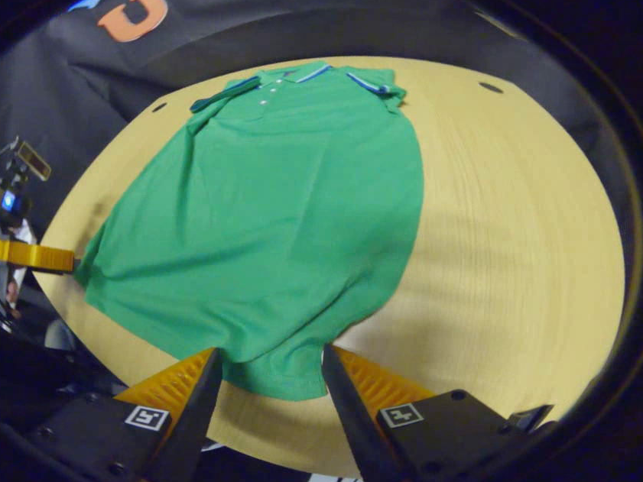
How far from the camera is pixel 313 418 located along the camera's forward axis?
0.110 metres

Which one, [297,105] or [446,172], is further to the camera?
[297,105]

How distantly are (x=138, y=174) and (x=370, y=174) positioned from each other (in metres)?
0.347

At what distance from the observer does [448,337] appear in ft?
0.408

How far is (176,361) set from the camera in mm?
137

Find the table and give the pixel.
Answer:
(507, 224)

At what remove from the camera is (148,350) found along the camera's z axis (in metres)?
0.143

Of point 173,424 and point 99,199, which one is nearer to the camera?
point 173,424

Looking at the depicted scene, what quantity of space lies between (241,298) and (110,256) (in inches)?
7.25

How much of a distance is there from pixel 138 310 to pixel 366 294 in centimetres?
18.8

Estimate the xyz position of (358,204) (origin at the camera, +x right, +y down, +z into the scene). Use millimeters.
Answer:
(29, -31, 180)

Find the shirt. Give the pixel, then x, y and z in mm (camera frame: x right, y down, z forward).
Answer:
(270, 216), at (-39, -22, 188)

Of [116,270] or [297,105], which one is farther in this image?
[297,105]

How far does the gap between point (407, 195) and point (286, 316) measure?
13.1 centimetres

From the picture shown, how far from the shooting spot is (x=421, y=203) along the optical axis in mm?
173

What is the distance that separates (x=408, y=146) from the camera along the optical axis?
0.209 metres

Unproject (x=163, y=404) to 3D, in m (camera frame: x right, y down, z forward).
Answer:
(-0.057, 0.074, 0.060)

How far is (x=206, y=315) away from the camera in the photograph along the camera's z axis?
151 mm

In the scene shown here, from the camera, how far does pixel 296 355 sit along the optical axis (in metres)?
0.131
